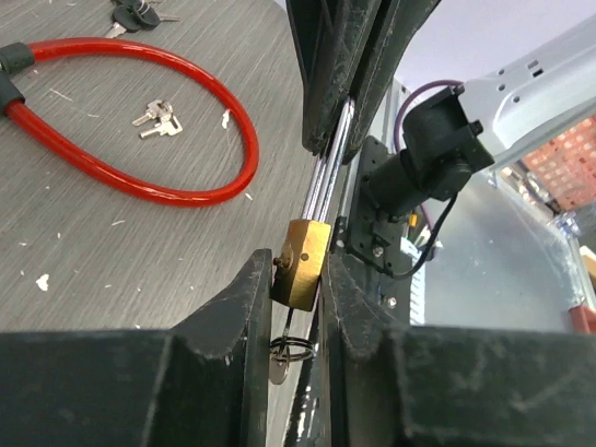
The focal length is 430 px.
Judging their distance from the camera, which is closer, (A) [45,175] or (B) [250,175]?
(A) [45,175]

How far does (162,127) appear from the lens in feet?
1.210

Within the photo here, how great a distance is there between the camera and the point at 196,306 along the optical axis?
31.3 cm

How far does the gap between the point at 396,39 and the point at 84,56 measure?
321 mm

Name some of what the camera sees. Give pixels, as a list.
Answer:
- thin wire ring [290, 351]
- red cable lock [191, 67]

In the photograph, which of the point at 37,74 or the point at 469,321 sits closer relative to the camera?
the point at 37,74

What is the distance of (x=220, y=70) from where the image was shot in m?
0.457

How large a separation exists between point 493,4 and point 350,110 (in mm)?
623

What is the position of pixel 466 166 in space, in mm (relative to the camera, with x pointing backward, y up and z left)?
(-398, 53, -158)

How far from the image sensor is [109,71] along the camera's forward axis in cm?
36.5

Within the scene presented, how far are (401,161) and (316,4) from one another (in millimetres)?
311

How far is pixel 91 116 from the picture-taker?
0.333m

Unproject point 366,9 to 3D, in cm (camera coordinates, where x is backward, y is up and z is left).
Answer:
(-12.5, 6.4, -2.1)

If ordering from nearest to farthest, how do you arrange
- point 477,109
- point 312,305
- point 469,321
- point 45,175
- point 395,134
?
1. point 312,305
2. point 45,175
3. point 477,109
4. point 469,321
5. point 395,134

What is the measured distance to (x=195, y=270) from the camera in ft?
1.070

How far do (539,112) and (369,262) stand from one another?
0.688 ft

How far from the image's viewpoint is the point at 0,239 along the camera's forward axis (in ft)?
0.839

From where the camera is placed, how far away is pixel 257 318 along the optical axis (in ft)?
0.295
